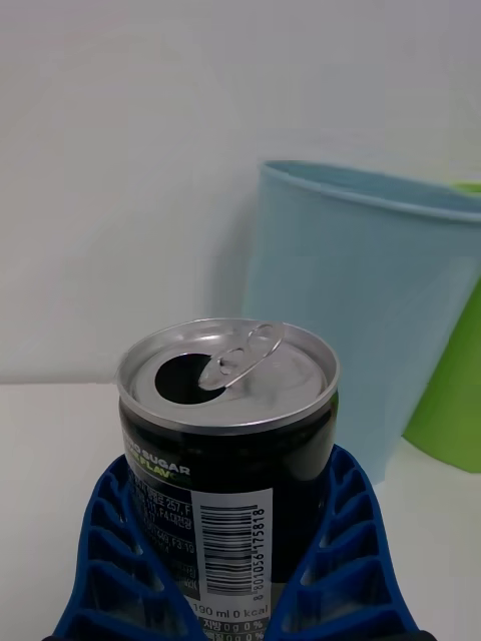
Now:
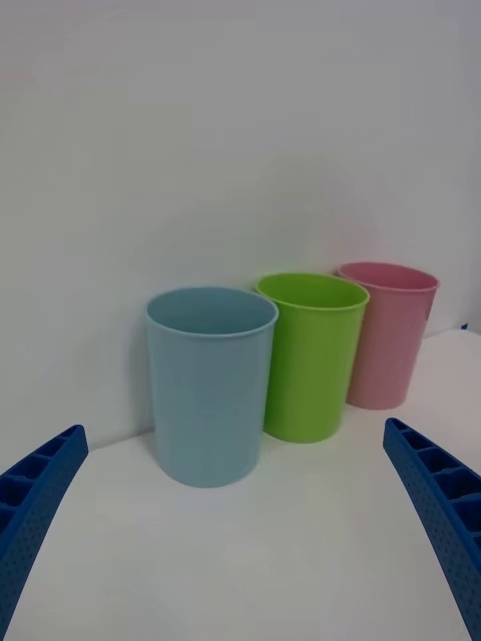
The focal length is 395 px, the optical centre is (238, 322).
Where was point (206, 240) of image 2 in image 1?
[393, 84]
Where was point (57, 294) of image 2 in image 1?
[135, 117]
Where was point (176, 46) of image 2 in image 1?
out of view
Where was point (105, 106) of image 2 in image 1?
out of view
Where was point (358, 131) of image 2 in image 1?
out of view
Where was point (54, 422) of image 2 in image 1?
[102, 323]
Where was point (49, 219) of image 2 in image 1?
out of view
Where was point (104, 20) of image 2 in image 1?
out of view
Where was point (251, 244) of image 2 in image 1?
[464, 114]
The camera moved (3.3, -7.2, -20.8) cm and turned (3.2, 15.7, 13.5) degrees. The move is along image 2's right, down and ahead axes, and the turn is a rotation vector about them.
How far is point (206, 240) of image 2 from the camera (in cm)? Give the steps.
Match in image 1: (393, 84)
Lens distortion: small
Corrected for the turn = (393, 84) rotated by (-3.2, -15.7, -13.5) degrees = (224, 108)
Disparity in y = 108 - 240 = -132 px
Pixels from centre = 108 - 322 = -214 px
Depth = (focal length × move down - pixels from centre × move ahead) / disparity = (395 × (-7.2) - (-214) × (-20.8)) / (-132) = (-2844 - 4451.2) / (-132) = -7295.2 / (-132) = 55.3 cm
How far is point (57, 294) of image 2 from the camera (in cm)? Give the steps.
Match in image 1: (135, 117)
Lens distortion: small
Corrected for the turn = (135, 117) rotated by (-3.2, -15.7, -13.5) degrees = (-38, 165)
Disparity in y = 165 - 294 = -129 px
Pixels from centre = 165 - 322 = -157 px
Depth = (focal length × move down - pixels from centre × move ahead) / disparity = (395 × (-7.2) - (-157) × (-20.8)) / (-129) = (-2844 - 3265.6) / (-129) = -6109.6 / (-129) = 47.4 cm
